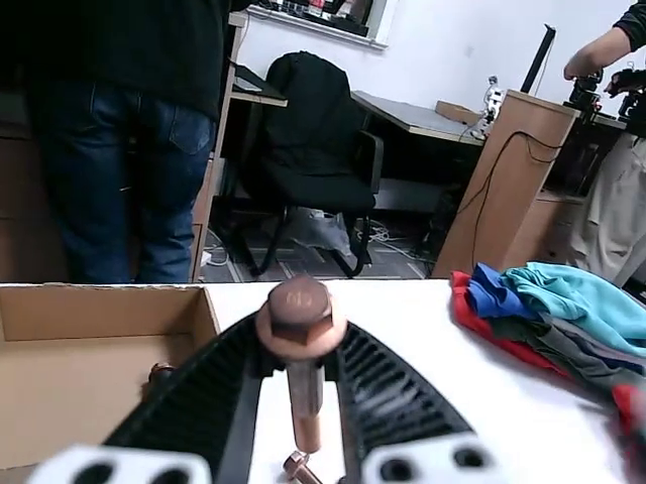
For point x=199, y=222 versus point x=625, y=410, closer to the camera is point x=625, y=410.
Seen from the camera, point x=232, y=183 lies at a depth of 2.2 m.
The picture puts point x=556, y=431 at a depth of 0.4 m.
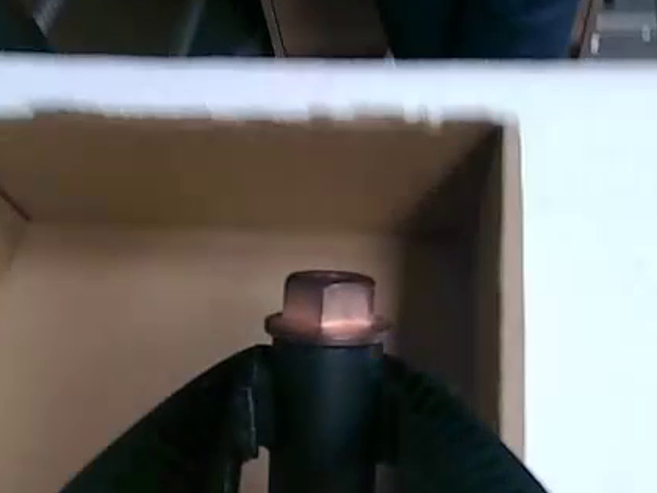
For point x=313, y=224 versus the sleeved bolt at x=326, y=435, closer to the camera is the sleeved bolt at x=326, y=435.
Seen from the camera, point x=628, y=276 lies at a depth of 0.2 m.
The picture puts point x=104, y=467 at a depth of 0.1 m.
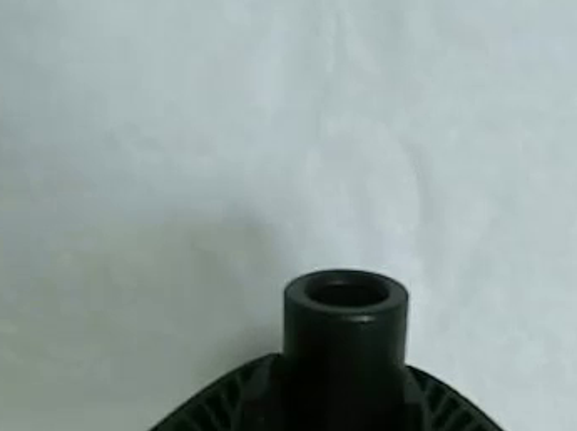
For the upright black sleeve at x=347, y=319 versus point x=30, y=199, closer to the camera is the upright black sleeve at x=347, y=319.
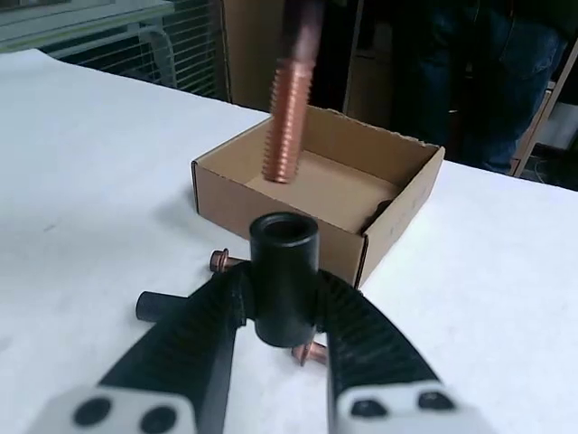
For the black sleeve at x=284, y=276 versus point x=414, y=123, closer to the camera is the black sleeve at x=284, y=276.
